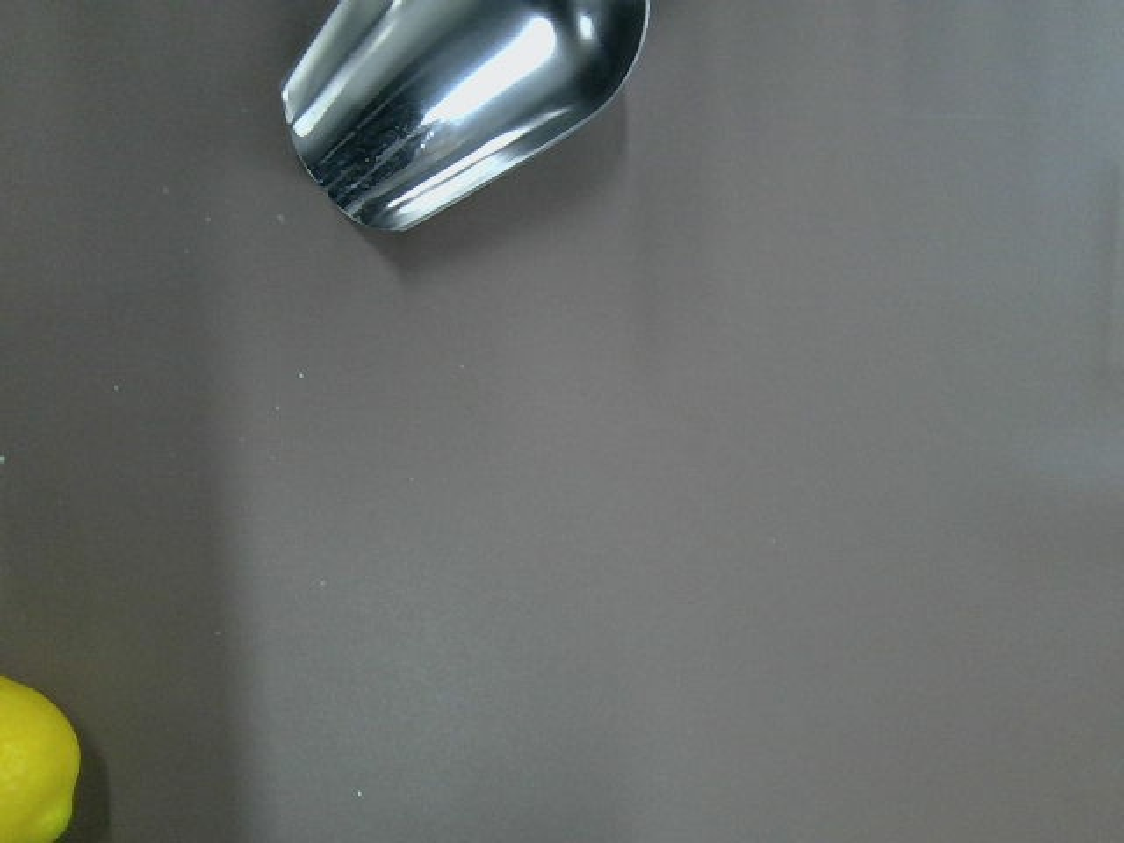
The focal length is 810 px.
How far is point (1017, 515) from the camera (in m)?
0.390
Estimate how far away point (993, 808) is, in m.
0.402
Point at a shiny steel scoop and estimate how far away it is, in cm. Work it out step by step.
Location: (415, 100)
Opposite edges: (287, 115), (592, 115)
Apparent size = 592 - 287 = 305 px
Real size: about 11.6 cm
Depth = focal length * real size / apparent size = 810 * 11.6 / 305 = 30.8 cm
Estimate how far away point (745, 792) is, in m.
0.379
